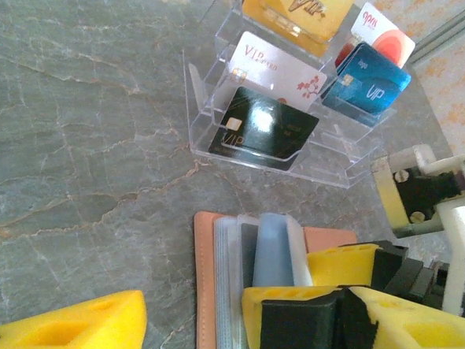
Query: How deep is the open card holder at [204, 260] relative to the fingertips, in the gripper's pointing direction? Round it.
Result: 9 cm
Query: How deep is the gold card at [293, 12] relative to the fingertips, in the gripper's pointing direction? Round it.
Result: 19 cm
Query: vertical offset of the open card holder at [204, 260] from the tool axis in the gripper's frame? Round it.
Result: 5 cm down
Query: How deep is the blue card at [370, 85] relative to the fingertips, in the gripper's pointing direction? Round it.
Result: 23 cm
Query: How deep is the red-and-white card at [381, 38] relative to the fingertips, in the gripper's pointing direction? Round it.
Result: 24 cm
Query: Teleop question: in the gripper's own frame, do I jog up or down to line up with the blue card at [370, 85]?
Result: up
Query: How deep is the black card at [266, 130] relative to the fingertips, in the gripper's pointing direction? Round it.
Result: 17 cm
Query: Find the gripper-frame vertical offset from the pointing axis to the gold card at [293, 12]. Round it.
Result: 9 cm up
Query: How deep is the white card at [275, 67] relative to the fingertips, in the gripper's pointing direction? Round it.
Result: 17 cm
